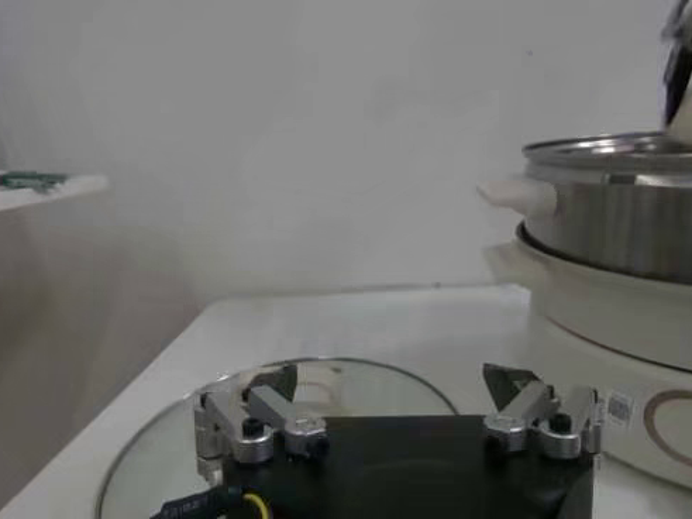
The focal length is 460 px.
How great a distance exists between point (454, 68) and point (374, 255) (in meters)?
0.288

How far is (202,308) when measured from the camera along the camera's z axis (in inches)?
30.24

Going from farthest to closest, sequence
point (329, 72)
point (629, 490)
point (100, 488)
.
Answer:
point (329, 72), point (100, 488), point (629, 490)

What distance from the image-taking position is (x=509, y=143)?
0.641m

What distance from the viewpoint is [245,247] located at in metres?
0.730

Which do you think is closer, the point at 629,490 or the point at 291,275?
the point at 629,490

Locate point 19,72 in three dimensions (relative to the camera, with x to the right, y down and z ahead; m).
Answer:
(-0.473, -0.270, 0.691)

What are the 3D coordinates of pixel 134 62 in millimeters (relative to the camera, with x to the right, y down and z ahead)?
(-298, -278, 668)

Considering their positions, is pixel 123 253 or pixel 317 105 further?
pixel 123 253

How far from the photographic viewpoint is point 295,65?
0.644 meters

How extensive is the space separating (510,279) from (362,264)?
0.377 m

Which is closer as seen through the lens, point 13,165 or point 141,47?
point 141,47

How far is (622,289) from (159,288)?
0.680 meters

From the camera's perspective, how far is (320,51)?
2.084 feet

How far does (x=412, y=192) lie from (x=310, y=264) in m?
0.191

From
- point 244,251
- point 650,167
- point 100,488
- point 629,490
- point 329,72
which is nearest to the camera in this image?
point 650,167

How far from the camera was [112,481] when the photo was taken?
14.15 inches

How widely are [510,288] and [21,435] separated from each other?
923 millimetres

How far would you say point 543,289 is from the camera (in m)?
0.344

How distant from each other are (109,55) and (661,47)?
0.752 meters

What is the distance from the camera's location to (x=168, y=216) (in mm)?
729

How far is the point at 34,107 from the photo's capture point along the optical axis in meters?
0.702

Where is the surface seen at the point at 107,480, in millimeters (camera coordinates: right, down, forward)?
(-183, 169, 360)
